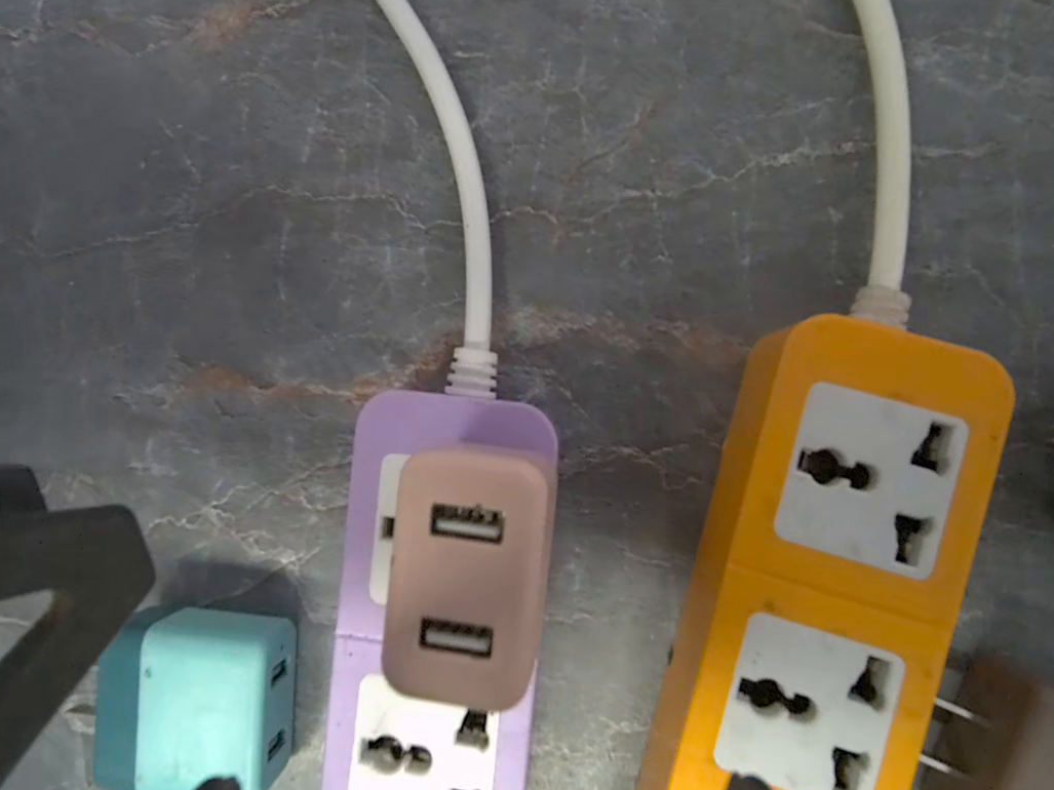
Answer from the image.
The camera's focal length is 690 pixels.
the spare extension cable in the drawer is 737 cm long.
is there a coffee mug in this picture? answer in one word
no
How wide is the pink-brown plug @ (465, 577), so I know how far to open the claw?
2.6 cm
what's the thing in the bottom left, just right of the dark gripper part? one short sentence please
it's a teal usb charger adapter.
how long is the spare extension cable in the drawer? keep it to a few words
737 cm
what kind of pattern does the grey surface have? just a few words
marble-like veins
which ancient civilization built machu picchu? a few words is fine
the inca
